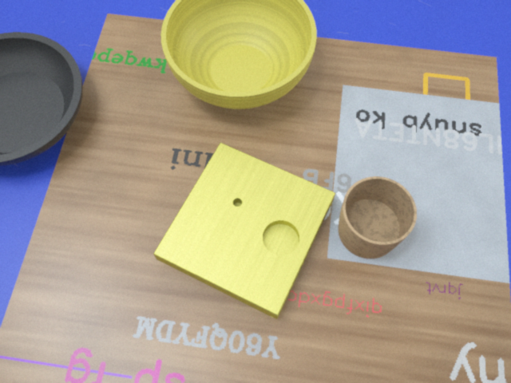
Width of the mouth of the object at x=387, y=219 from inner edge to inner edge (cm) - 3.9 cm
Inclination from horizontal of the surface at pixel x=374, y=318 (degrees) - 0°
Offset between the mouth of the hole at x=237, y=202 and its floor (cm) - 0.8 cm
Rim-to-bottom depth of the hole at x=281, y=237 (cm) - 0.7 cm
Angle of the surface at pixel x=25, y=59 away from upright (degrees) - 44°
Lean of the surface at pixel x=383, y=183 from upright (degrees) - 2°
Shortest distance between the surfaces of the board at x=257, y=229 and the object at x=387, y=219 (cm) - 0.8 cm
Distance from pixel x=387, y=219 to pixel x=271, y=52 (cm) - 14.7 cm
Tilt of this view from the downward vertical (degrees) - 24°
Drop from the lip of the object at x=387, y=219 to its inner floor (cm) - 2.7 cm
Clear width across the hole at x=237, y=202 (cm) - 0.6 cm
